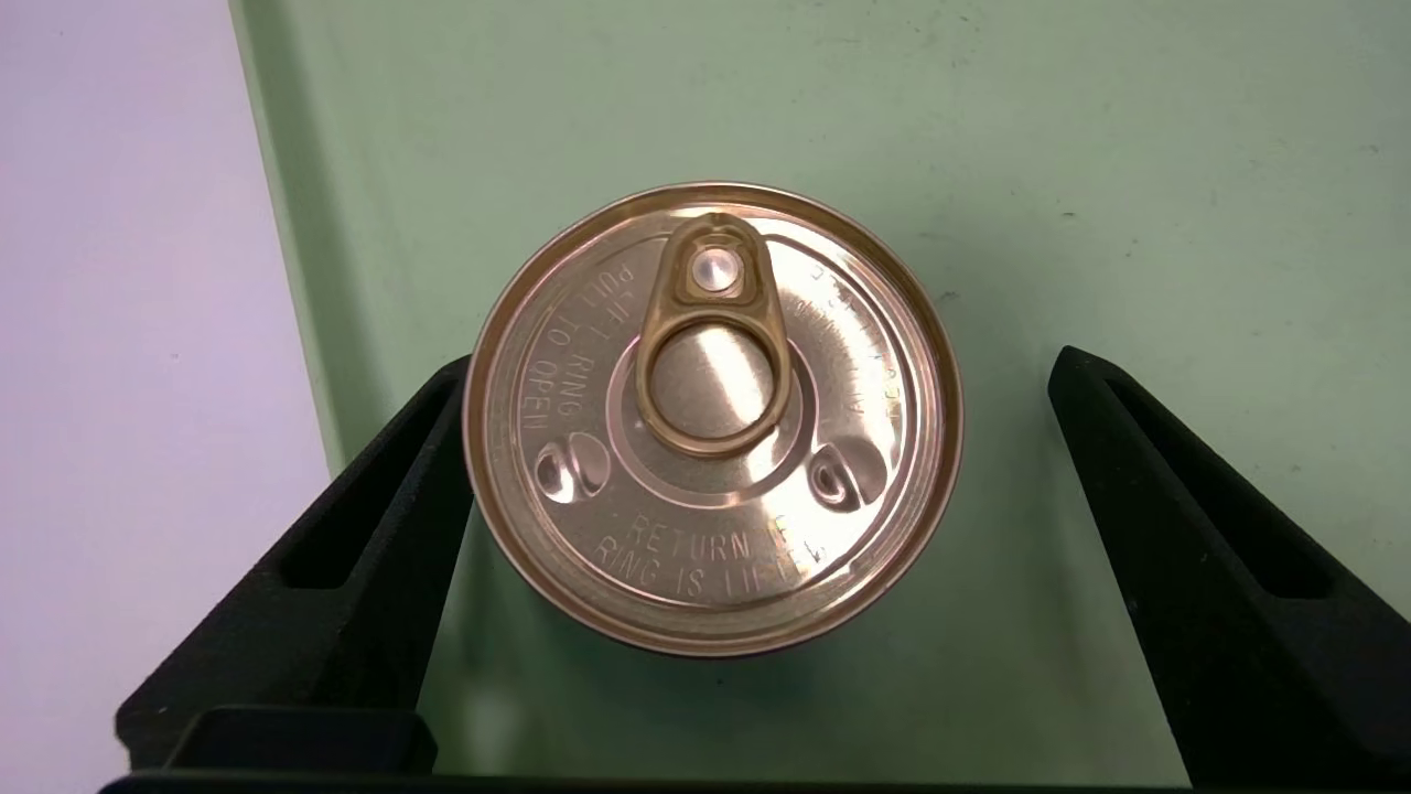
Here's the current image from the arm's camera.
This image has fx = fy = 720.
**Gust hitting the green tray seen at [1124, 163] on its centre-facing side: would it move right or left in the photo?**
right

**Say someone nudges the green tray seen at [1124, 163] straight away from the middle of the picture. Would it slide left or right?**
right

